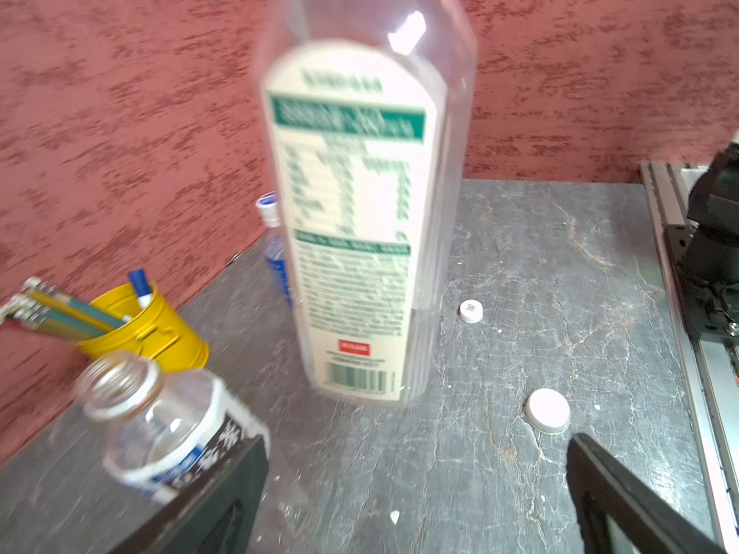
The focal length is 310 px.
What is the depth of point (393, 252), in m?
0.103
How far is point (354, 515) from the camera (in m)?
0.279
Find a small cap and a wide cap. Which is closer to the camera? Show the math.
Small cap: pixel (471, 310), depth ≈ 41.6 cm
Wide cap: pixel (547, 411), depth ≈ 30.8 cm
Compare the depths: 30.8 < 41.6
Answer: wide cap
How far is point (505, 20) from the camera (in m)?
0.570
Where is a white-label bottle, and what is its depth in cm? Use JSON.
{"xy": [165, 421], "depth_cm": 16.7}
